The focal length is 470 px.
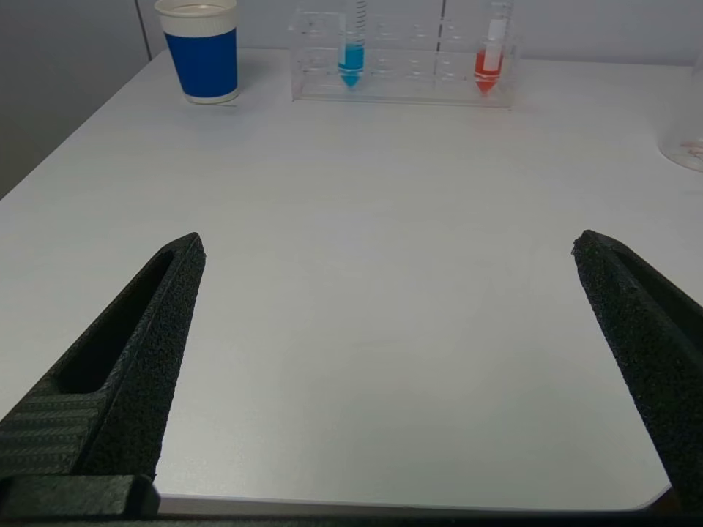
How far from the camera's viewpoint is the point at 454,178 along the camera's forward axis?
0.40 metres

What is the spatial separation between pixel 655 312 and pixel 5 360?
1.000 feet

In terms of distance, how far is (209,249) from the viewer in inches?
12.85

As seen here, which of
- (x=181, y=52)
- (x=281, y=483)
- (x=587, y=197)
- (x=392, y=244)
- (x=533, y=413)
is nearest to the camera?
(x=281, y=483)

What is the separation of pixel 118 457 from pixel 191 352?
0.20 meters

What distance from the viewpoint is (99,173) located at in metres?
0.40

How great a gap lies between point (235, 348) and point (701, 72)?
1.507ft

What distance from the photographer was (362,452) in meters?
0.22

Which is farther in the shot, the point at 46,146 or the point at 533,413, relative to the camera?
the point at 46,146

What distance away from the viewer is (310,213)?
0.36 meters

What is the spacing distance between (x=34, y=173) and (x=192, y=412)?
0.29 meters

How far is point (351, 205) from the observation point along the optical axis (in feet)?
1.22

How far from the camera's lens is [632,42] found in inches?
24.90

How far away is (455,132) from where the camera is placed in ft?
1.54

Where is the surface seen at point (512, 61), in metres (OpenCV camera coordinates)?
(0.176, -0.222, 0.511)

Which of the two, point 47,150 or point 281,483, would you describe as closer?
point 281,483

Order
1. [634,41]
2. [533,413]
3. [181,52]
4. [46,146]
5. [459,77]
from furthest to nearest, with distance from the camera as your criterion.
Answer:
[46,146], [634,41], [459,77], [181,52], [533,413]

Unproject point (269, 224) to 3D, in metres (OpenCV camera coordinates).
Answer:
(-0.061, -0.029, 0.351)

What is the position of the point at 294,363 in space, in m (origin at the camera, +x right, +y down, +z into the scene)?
(-0.031, 0.055, 0.260)

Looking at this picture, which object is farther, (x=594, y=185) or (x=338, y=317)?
(x=594, y=185)

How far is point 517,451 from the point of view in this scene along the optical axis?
0.22m

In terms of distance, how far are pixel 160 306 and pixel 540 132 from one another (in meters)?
0.47

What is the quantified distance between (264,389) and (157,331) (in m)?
0.17
